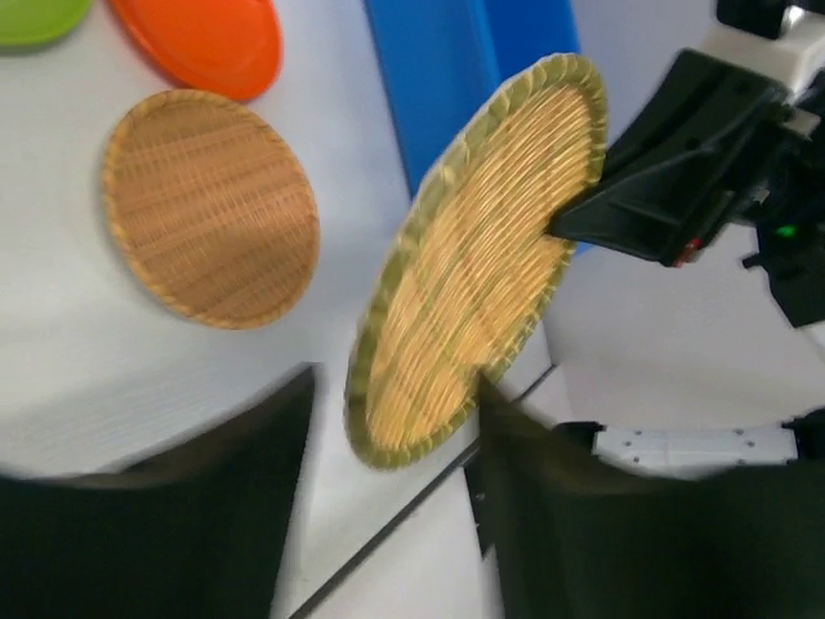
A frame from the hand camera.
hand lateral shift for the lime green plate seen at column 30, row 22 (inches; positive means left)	+8.6
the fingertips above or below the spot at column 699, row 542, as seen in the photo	above
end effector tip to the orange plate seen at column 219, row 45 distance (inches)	14.7
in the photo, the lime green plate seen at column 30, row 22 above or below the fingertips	above
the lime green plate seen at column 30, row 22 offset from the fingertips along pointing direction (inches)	9.1
